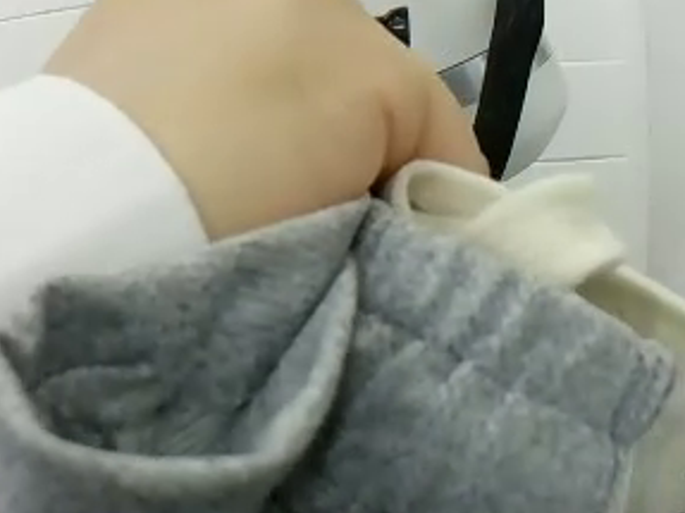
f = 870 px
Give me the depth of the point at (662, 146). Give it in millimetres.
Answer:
about 1672 millimetres
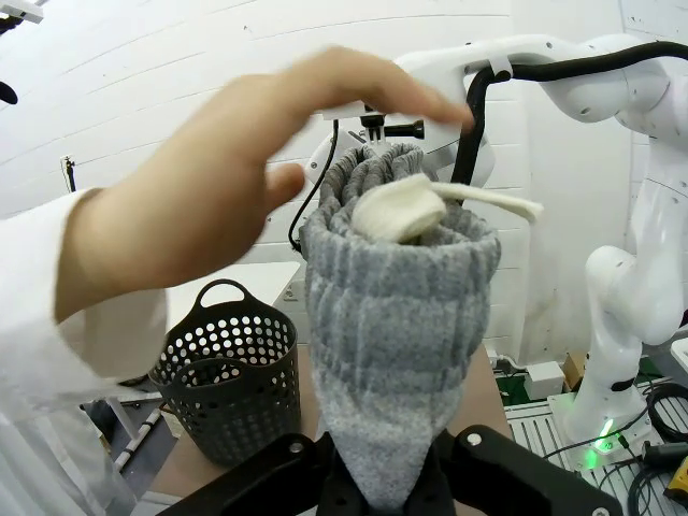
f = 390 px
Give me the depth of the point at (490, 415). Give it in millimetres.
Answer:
about 616 millimetres
